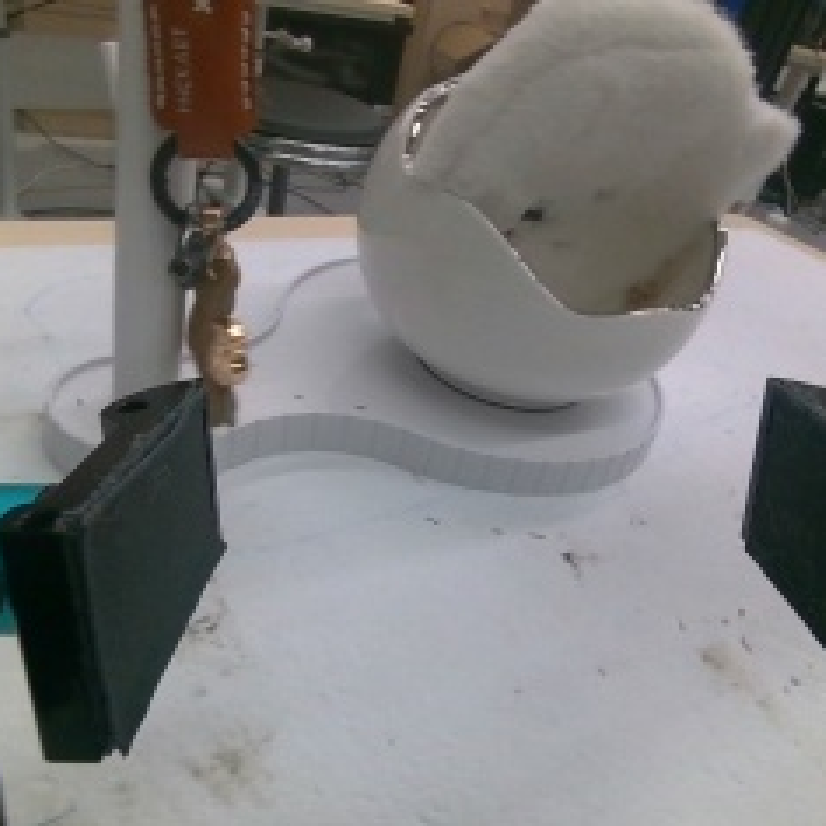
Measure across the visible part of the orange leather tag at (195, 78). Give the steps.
Actual size ≈ 2.4 cm
Edges: (152, 78), (253, 78)
Size in the image = 253 - 152 = 101 px
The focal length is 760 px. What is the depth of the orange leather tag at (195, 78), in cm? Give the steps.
Distance = focal length · actual size / size in the image = 760 · 2.4 / 101 = 18.1 cm
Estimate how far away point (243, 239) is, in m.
0.398
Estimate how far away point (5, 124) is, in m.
1.625
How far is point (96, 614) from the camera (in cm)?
7.0
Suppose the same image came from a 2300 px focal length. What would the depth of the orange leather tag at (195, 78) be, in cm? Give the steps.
Distance = focal length · actual size / size in the image = 2300 · 2.4 / 101 = 54.7 cm
